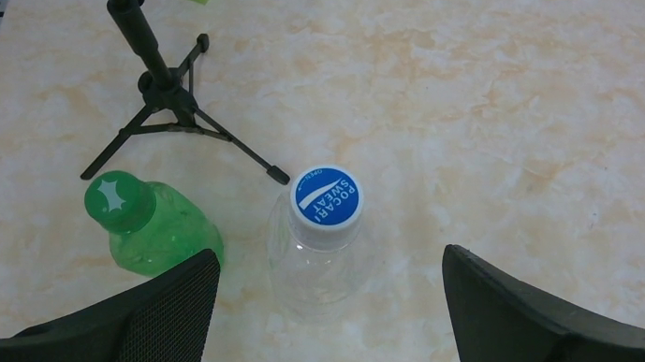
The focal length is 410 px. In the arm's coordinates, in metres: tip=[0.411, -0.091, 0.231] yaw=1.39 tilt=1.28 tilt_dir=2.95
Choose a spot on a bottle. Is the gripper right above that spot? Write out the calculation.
Bottle: at (160, 228)
Where the gripper would land: (326, 283)
Offset right in the picture ~ -0.095 m
Offset up in the picture ~ 0.037 m
Picture right, in the arm's axes = (cos(yaw), sin(yaw)) = (cos(1.39), sin(1.39)) = (0.180, 0.984)
Picture up, in the arm's axes = (-sin(yaw), cos(yaw)) = (-0.984, 0.180)
Move = offset right * picture right + offset up * picture up = -0.095 * (0.180, 0.984) + 0.037 * (-0.984, 0.180) = (-0.054, -0.087) m
Goal = tip + move = (0.411, -0.091) + (-0.054, -0.087) = (0.357, -0.178) m
Distance to move = sqrt((-0.054)**2 + (-0.087)**2) = 0.102 m
Lined up (within 0.02 m)? 0.102 >= 0.02, so no
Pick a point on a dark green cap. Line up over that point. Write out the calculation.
Dark green cap: at (119, 197)
Where the gripper would land: (326, 283)
Offset right in the picture ~ -0.106 m
Offset up in the picture ~ 0.043 m
Picture right, in the arm's axes = (cos(yaw), sin(yaw)) = (cos(1.39), sin(1.39)) = (0.180, 0.984)
Picture up, in the arm's axes = (-sin(yaw), cos(yaw)) = (-0.984, 0.180)
Move = offset right * picture right + offset up * picture up = -0.106 * (0.180, 0.984) + 0.043 * (-0.984, 0.180) = (-0.061, -0.097) m
Goal = tip + move = (0.411, -0.091) + (-0.061, -0.097) = (0.350, -0.188) m
Distance to move = sqrt((-0.061)**2 + (-0.097)**2) = 0.115 m
Lined up already (within 0.02 m)? 0.115 >= 0.02, so no
